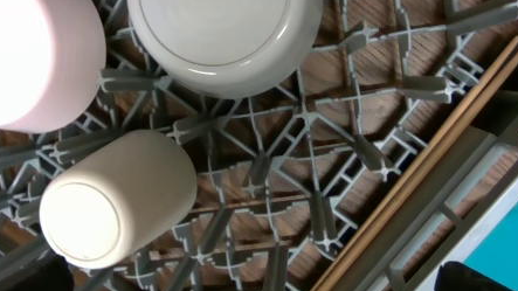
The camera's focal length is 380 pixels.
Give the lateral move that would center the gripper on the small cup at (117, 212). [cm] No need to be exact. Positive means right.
-7
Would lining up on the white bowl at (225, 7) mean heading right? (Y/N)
N
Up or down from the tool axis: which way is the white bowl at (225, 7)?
up
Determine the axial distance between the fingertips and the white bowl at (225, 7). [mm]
140
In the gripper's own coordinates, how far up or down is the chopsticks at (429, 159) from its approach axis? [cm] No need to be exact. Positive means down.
6
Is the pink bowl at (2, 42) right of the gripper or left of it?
left
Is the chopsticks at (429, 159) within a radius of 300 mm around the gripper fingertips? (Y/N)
Y
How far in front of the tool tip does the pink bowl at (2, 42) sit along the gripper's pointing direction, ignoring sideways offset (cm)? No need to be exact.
15
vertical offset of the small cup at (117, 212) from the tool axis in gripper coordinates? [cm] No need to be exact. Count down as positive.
5
